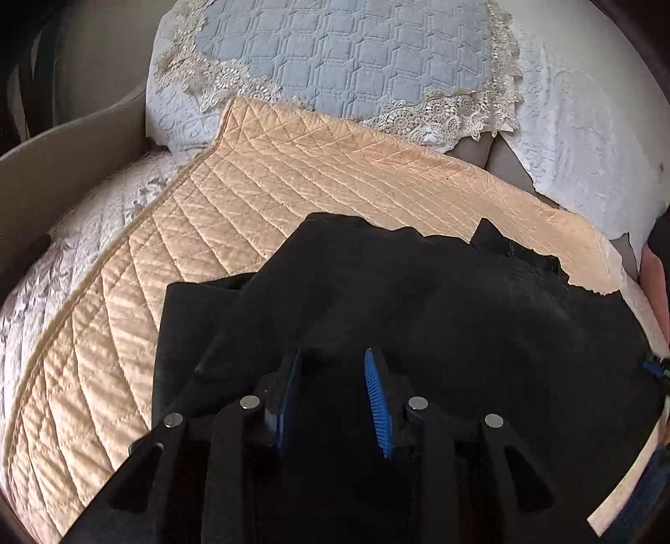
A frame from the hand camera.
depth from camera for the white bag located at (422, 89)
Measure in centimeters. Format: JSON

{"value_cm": null}

Given the peach quilt located at (260, 197) and point (191, 138), return the one closer to the camera. Format: JSON

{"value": "peach quilt located at (260, 197)"}

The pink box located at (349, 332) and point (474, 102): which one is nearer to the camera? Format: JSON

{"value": null}

